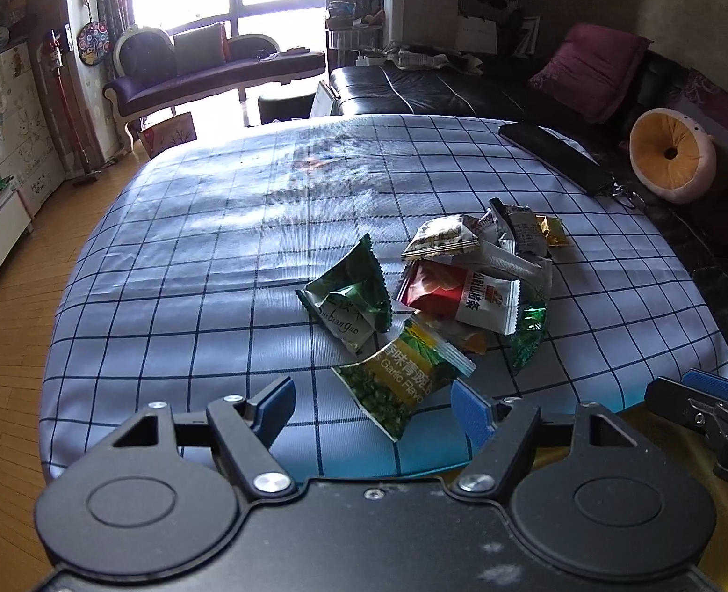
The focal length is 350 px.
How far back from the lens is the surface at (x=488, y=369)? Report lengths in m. The distance from the camera to the surface at (x=488, y=369) comes out to 0.209 meters.
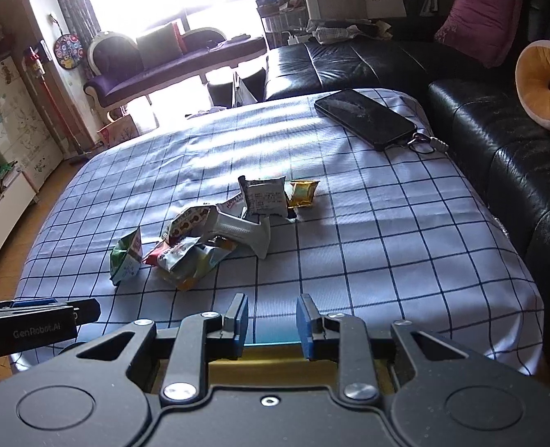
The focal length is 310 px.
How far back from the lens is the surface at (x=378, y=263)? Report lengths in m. The distance from the camera to the surface at (x=378, y=263) comes out to 0.267 meters.
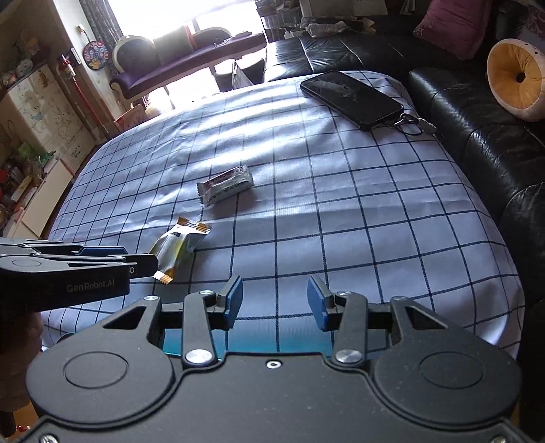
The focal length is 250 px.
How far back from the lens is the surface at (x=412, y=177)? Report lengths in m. The distance from the camera to the surface at (x=412, y=177) comes out to 0.234 meters.
